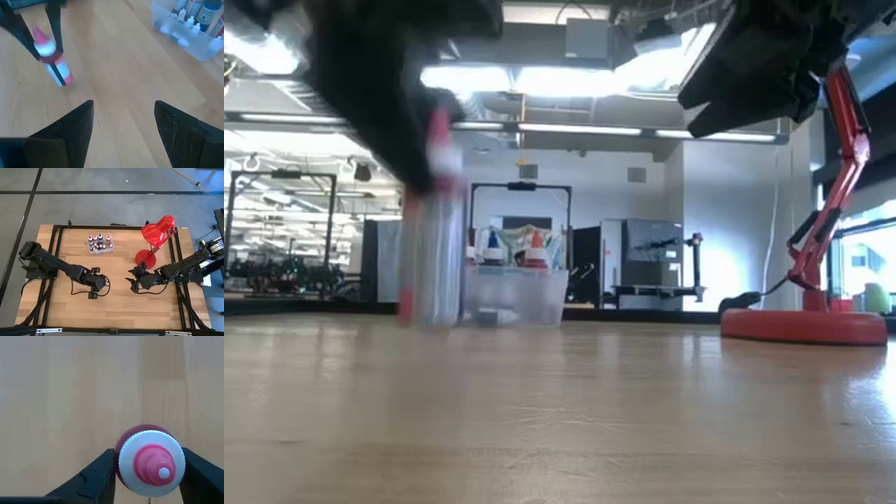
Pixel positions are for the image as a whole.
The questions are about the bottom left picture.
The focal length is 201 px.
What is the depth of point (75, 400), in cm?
20.0
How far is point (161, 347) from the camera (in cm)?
20.2
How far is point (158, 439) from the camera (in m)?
0.08
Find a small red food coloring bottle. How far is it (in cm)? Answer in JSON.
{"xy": [140, 432], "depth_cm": 8.5}
